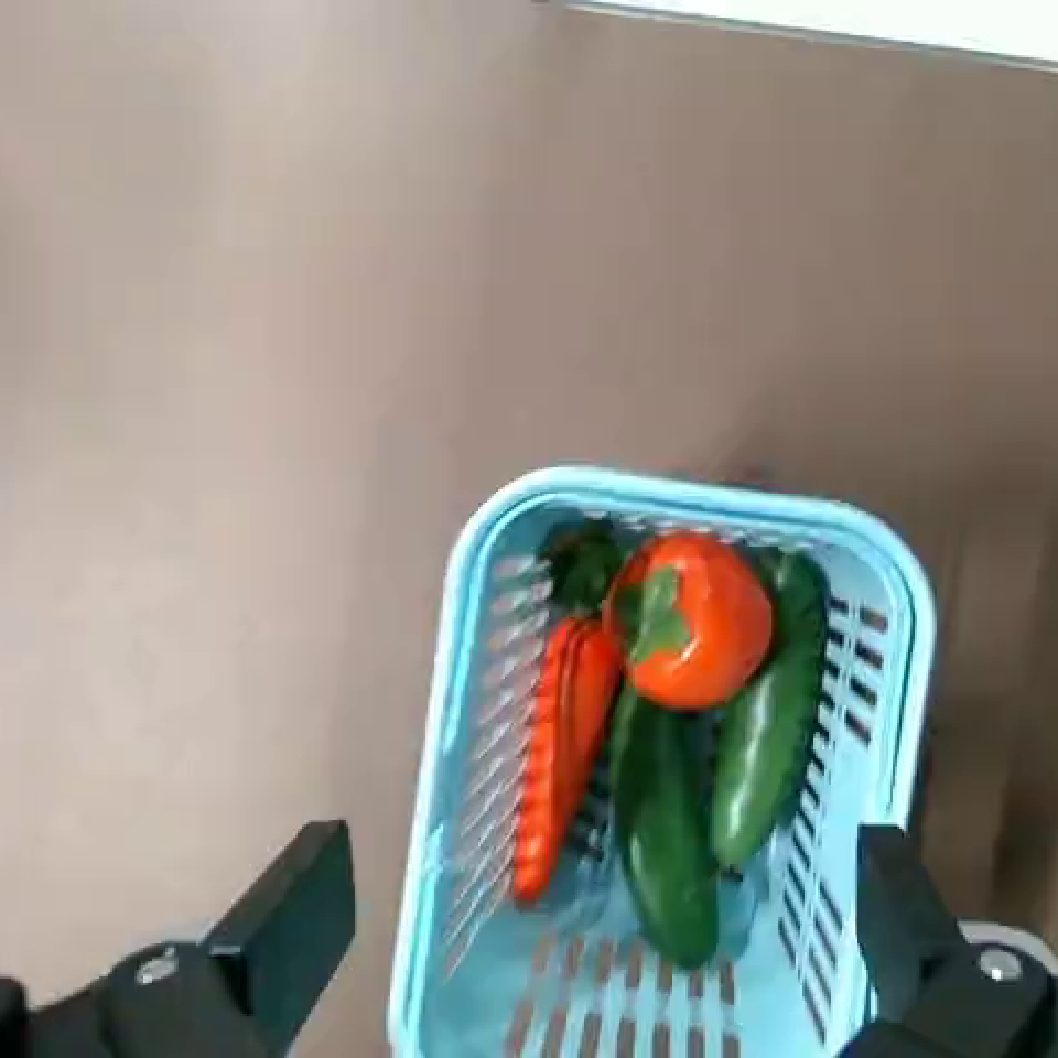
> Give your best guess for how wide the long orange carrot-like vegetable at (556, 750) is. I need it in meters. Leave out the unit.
0.037
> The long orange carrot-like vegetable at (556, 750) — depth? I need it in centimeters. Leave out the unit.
46.6
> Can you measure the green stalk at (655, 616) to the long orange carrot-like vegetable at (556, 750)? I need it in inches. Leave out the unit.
4.1
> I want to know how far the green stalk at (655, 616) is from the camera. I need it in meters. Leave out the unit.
0.425
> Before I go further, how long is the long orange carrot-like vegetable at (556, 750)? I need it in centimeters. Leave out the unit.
16.8
